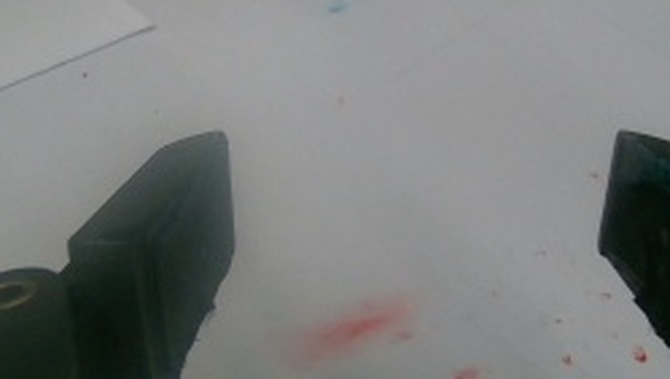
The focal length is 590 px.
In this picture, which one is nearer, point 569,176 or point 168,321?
point 168,321

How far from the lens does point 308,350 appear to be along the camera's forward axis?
0.159 metres

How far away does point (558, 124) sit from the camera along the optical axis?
23.4 centimetres

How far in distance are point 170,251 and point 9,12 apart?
19.2 centimetres

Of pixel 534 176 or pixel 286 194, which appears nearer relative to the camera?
pixel 286 194

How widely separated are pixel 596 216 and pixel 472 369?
8.1cm

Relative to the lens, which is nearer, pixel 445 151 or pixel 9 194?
pixel 9 194

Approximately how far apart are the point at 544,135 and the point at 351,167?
0.084 meters

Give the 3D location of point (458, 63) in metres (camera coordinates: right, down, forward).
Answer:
(0.054, -0.055, 0.247)

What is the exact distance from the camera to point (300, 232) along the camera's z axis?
18.2 cm

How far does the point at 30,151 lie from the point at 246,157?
6.5cm

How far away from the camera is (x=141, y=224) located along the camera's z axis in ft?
0.232

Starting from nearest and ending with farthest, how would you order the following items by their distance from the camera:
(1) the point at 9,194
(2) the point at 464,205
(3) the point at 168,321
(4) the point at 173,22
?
(3) the point at 168,321, (1) the point at 9,194, (2) the point at 464,205, (4) the point at 173,22

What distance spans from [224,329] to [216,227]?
0.251 ft

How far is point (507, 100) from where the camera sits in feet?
0.780

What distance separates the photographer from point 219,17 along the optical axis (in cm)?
23.9

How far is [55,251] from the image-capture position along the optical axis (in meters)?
0.165

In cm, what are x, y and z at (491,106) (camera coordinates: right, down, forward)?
(6.4, -3.4, 23.3)

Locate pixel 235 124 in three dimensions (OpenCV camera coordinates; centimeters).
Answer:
(-3.4, -2.3, 20.4)

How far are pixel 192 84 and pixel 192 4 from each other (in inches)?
1.89

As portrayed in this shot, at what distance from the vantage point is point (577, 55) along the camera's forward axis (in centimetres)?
26.7

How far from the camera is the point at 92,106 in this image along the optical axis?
199mm

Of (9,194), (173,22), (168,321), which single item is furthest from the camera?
(173,22)
